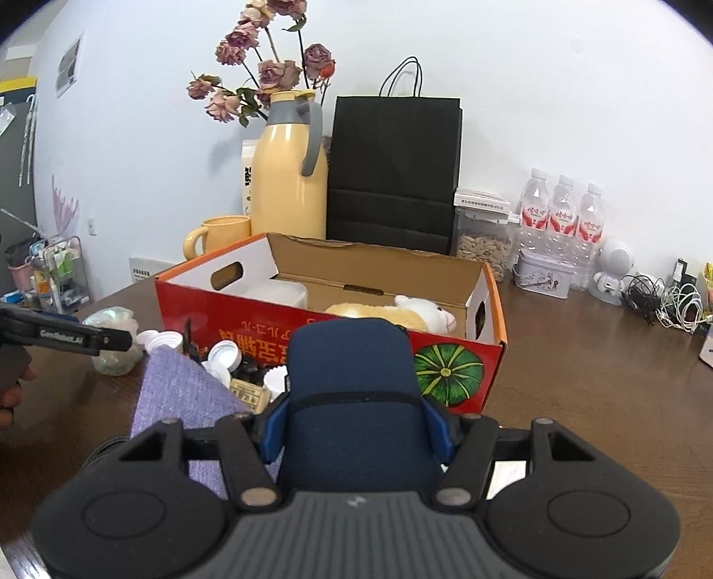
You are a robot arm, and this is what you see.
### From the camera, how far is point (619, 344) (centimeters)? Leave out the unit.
38.2

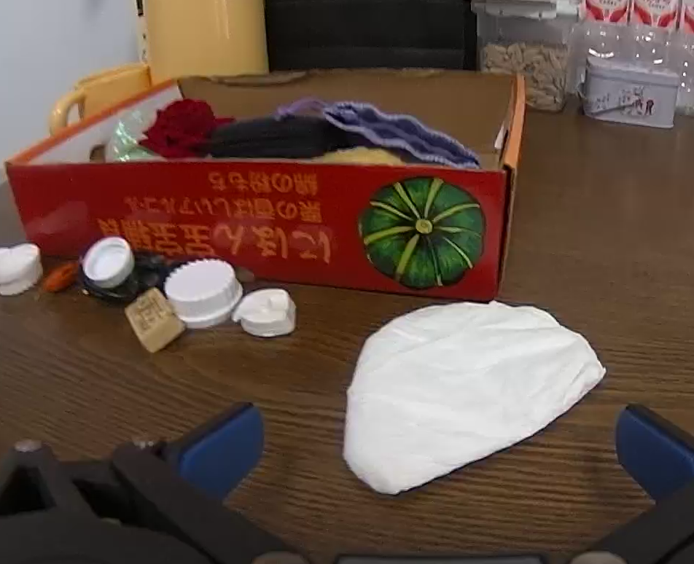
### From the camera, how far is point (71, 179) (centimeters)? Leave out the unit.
29.9

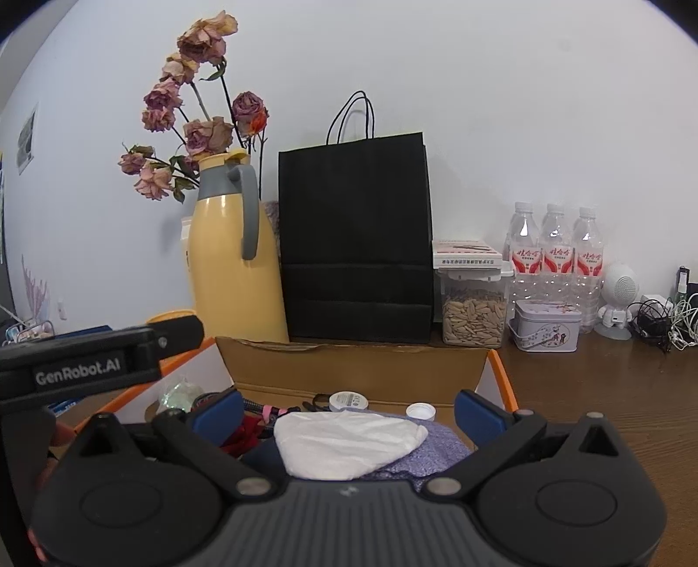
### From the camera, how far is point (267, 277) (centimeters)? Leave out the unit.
45.3

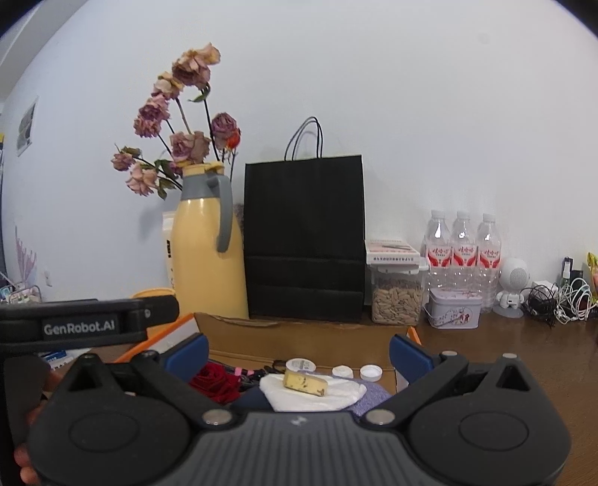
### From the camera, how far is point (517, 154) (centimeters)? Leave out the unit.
47.7

